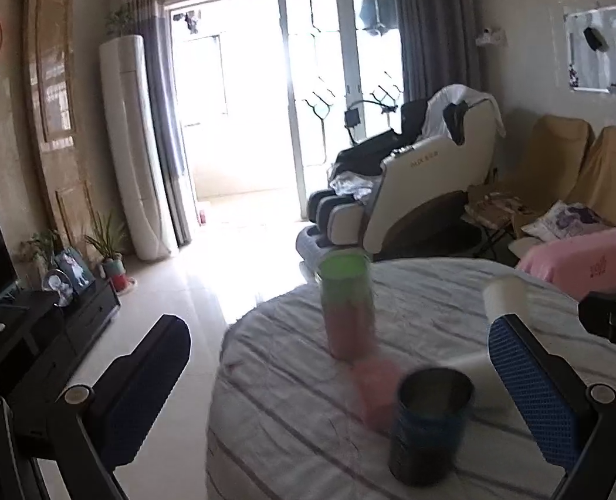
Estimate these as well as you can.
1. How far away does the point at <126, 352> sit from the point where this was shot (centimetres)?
162.7 centimetres.
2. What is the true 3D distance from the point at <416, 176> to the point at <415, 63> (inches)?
47.3 inches.
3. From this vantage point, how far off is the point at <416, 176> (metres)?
1.850 metres.
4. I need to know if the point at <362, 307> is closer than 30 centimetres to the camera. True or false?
False.
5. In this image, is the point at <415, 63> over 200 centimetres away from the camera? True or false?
True.
